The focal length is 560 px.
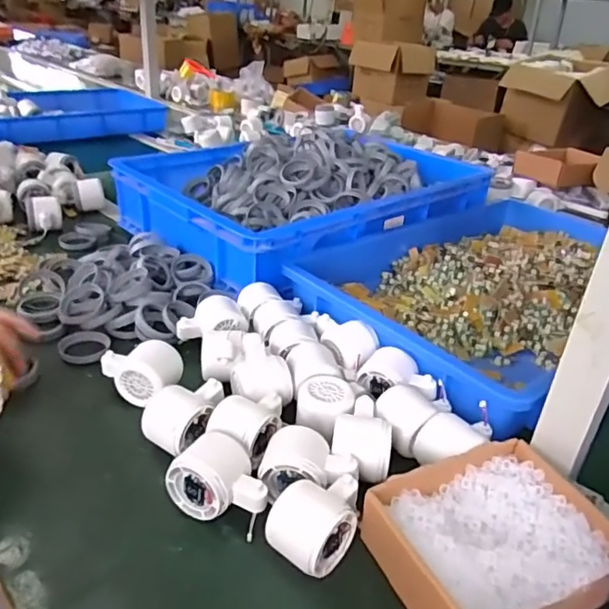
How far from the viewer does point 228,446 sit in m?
0.492

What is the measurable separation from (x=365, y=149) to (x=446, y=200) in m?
0.188

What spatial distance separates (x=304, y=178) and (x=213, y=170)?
0.227 m

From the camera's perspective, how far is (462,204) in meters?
1.035

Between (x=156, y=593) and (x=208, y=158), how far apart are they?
2.647 ft

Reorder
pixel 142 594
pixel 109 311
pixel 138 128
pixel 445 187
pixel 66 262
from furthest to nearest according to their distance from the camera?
pixel 138 128 → pixel 445 187 → pixel 66 262 → pixel 109 311 → pixel 142 594

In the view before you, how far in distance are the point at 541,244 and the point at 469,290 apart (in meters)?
0.184

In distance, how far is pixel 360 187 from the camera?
3.155ft

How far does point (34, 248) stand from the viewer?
94.2 centimetres

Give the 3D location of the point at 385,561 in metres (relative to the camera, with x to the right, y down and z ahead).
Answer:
(0.063, 0.198, 0.432)

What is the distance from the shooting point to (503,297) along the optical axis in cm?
79.8

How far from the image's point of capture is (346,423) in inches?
20.61

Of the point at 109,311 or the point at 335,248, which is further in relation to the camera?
the point at 335,248

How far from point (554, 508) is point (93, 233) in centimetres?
83.8

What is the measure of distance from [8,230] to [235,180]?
40.1cm

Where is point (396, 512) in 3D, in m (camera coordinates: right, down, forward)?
(0.076, 0.171, 0.462)

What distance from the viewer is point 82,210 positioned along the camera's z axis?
1.084m

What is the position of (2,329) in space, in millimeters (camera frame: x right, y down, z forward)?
(-329, 28, 614)

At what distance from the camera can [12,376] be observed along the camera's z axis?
606 mm

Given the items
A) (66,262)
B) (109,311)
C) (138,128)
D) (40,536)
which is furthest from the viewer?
(138,128)

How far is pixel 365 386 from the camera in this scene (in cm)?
61.5

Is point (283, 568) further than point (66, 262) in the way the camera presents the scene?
No

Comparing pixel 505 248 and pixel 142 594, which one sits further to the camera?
pixel 505 248
